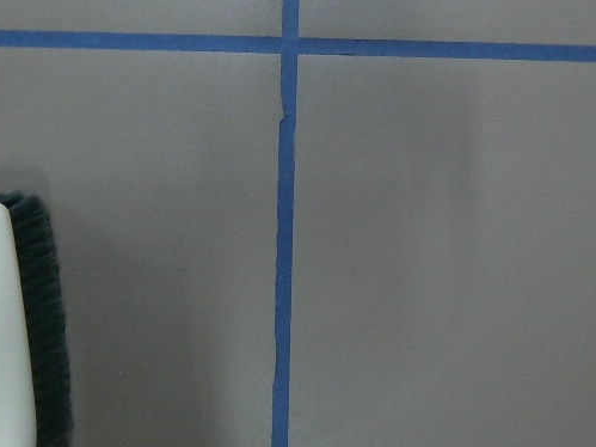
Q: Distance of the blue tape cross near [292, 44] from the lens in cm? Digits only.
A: 33.1
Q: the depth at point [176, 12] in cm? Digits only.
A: 33.1
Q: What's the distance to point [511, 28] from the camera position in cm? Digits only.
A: 32.9
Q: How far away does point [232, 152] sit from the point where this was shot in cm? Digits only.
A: 33.4
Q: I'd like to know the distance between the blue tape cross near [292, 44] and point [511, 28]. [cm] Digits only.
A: 13.2
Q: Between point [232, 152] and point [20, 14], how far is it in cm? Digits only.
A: 14.9
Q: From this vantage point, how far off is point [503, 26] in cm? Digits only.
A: 32.9
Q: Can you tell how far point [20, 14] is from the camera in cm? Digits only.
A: 33.2
